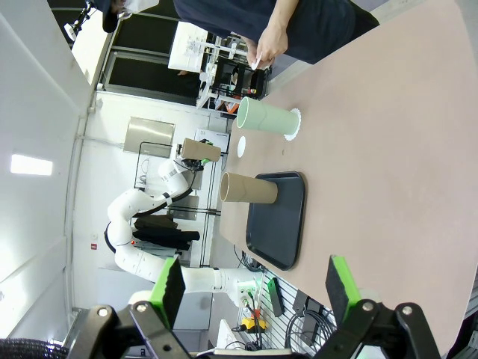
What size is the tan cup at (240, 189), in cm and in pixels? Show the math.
Real span ≈ 17.0 cm
Opposite edges: (221, 185), (276, 197)
Span in pixels = √((276 - 221)² + (197 - 185)²) = 56 px
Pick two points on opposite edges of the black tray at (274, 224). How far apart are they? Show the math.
Real span ≈ 26.6 cm
Opposite edges: (270, 262), (280, 173)
Span in pixels = √((280 - 270)² + (262 - 173)²) = 90 px
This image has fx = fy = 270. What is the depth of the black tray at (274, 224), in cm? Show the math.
Distance = focal length · real span / span in pixels = 270 · 26.6 / 90 = 79.8 cm
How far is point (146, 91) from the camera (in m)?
4.382
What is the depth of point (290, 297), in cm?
91.1
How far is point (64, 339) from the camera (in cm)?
355.2
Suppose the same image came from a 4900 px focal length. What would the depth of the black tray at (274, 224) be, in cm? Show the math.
Distance = focal length · real span / span in pixels = 4900 · 26.6 / 90 = 1448.2 cm
